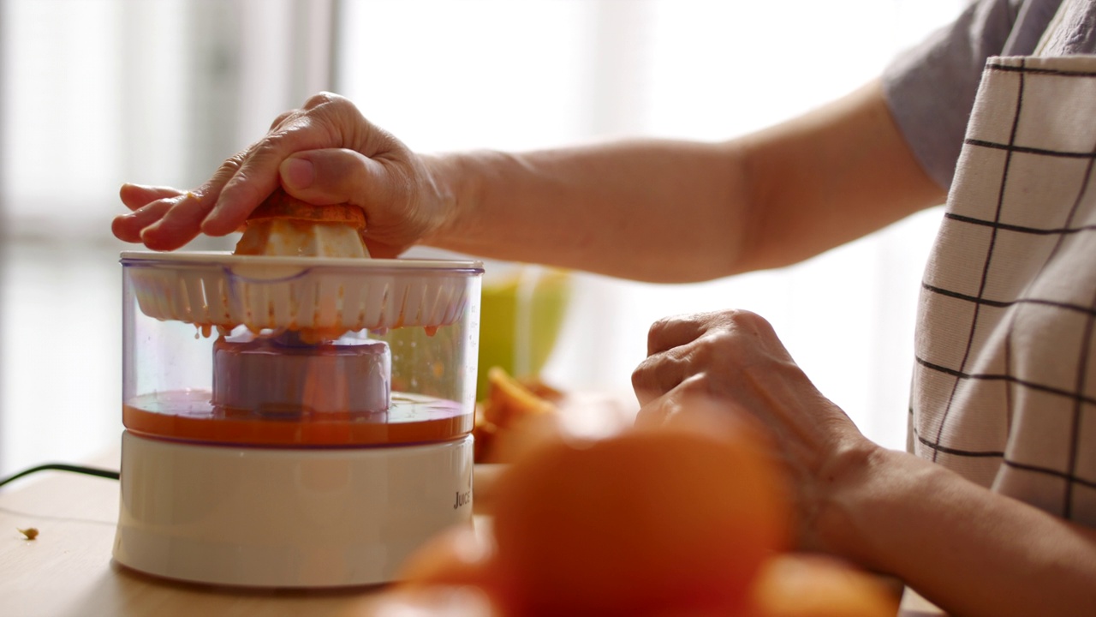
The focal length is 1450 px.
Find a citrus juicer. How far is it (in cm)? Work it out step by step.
Pixel: (292, 413)
Opposite edges: (121, 499), (476, 327)
Size in pixels = √((476 - 121)² + (499 - 327)²) = 394 px
Physical size ≈ 17.7 cm
Depth = focal length × physical size / size in pixels = 1450 × 17.7 / 394 = 65.1 cm
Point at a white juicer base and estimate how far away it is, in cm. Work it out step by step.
Pixel: (285, 511)
Opposite edges: (121, 518), (469, 500)
Size in pixels = √((469 - 121)² + (518 - 500)²) = 348 px
Physical size ≈ 15.4 cm
Depth = focal length × physical size / size in pixels = 1450 × 15.4 / 348 = 64.2 cm
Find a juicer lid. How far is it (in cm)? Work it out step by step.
Pixel: (294, 260)
Opposite edges: (121, 257), (482, 266)
Size in pixels = √((482 - 121)² + (266 - 257)²) = 361 px
Physical size ≈ 15.9 cm
Depth = focal length × physical size / size in pixels = 1450 × 15.9 / 361 = 63.9 cm
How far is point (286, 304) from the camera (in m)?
0.632
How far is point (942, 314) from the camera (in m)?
0.688
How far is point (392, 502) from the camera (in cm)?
65.5
